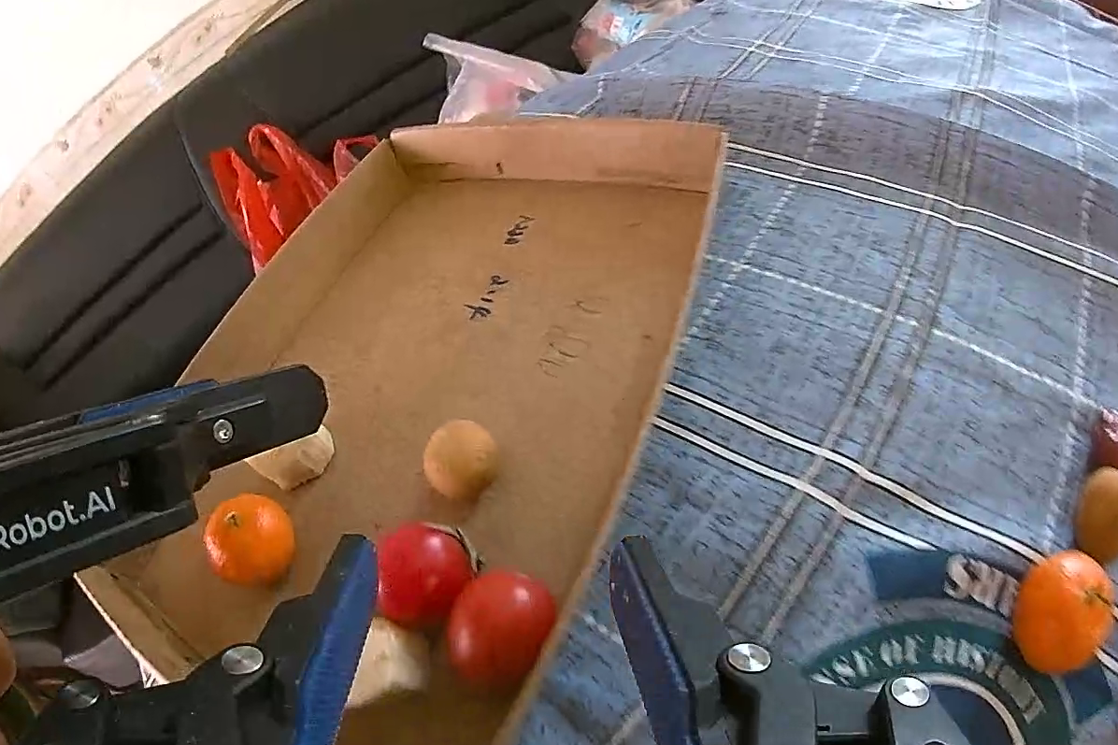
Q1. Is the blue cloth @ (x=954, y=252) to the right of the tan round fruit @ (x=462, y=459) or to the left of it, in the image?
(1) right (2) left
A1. 1

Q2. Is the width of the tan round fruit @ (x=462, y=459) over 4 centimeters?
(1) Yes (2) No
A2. 2

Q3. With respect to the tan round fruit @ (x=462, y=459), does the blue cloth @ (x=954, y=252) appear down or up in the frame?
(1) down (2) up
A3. 2

